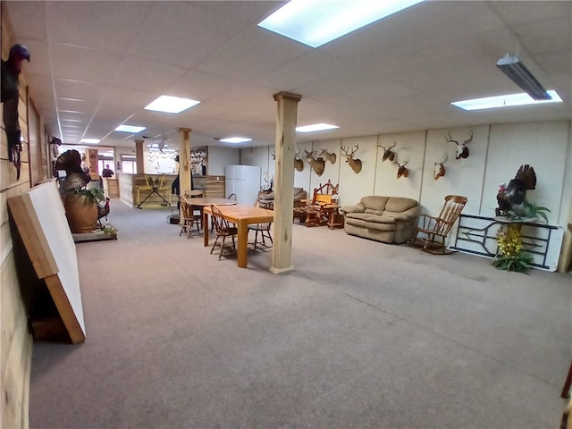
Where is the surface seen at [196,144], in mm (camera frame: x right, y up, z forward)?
(-3306, 2582, 10906)

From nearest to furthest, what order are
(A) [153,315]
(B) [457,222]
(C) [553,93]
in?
(A) [153,315] → (C) [553,93] → (B) [457,222]

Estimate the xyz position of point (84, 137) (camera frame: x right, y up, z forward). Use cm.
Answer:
(-622, 239, 915)

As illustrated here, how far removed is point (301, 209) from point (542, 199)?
490 centimetres

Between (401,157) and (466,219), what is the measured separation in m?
1.90

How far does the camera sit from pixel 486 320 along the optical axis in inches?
114

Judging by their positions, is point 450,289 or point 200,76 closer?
point 200,76

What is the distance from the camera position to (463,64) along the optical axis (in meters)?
2.58

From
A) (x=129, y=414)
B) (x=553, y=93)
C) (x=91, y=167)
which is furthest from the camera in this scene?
(x=91, y=167)

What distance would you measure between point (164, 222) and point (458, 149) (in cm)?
680

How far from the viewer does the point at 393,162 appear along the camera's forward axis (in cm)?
678

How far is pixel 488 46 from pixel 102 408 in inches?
138

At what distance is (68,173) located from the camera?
17.5 ft

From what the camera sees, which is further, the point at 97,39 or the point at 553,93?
the point at 553,93

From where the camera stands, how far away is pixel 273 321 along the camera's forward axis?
8.99 ft

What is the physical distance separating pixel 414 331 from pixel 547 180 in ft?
13.2

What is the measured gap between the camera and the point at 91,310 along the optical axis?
2.82 meters

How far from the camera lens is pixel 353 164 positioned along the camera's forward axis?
7.47 metres

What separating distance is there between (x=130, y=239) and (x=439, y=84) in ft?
18.1

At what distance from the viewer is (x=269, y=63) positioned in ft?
8.84

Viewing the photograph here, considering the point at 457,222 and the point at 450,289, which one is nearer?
the point at 450,289

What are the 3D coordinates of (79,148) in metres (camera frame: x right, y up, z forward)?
(-10.34, 3.30, 14.88)

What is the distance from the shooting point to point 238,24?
1.99 meters
